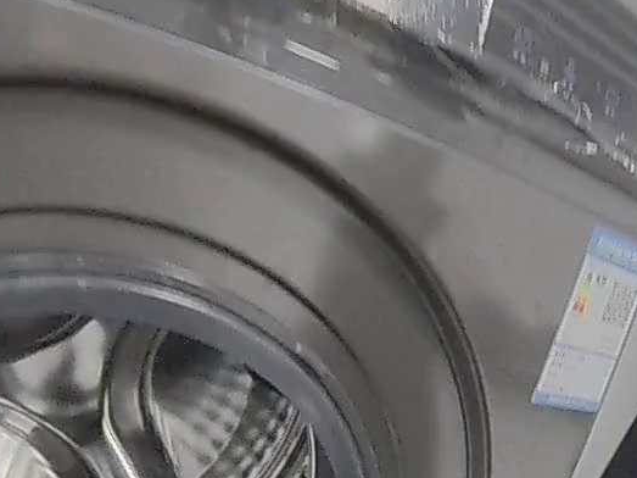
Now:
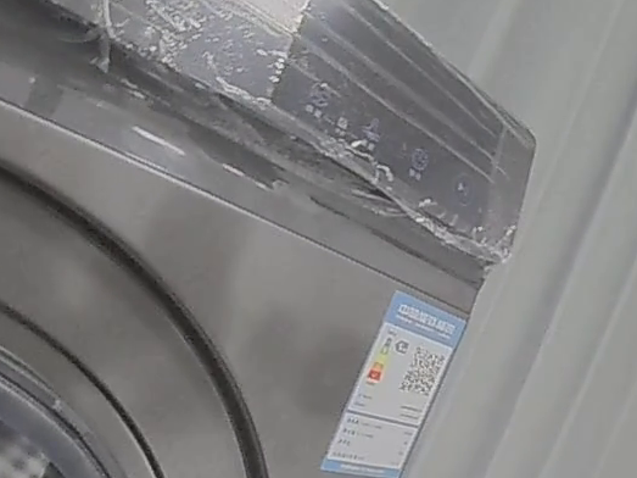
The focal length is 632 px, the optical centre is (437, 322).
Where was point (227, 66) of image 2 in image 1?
[441, 18]
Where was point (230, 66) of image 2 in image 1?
[444, 17]
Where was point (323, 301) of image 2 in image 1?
[532, 238]
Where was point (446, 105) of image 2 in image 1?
[628, 44]
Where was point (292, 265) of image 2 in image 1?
[504, 204]
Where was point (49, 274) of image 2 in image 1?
[287, 224]
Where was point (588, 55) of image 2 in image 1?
out of view
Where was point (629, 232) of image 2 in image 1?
out of view
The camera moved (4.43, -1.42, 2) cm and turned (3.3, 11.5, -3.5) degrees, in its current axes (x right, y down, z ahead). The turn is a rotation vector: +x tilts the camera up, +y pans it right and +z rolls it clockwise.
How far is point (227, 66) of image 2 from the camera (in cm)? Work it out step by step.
Match in image 1: (441, 18)
Lens distortion: too large to triangulate
Estimated depth ~ 25.1 cm
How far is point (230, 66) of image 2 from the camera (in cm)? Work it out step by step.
Match in image 1: (444, 17)
Lens distortion: too large to triangulate
Estimated depth ~ 25.1 cm
